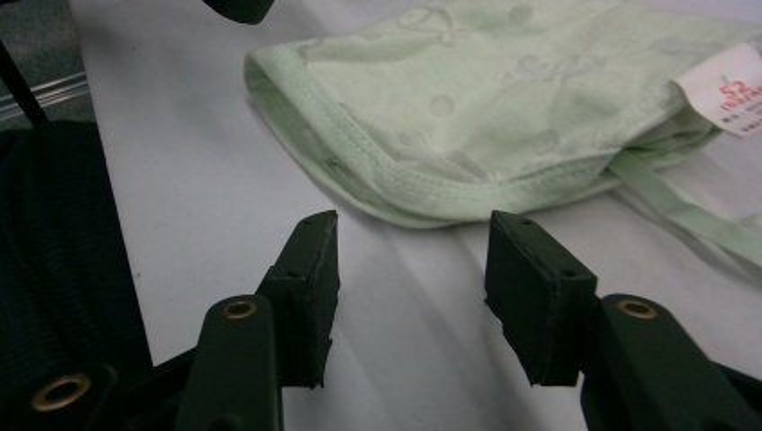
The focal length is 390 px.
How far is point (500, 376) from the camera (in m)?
0.100
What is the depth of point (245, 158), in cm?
13.7
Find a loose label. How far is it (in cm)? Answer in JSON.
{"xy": [730, 88], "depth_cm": 9.6}
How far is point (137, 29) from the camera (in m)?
0.176
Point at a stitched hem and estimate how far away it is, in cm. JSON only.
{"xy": [396, 189], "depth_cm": 9.8}
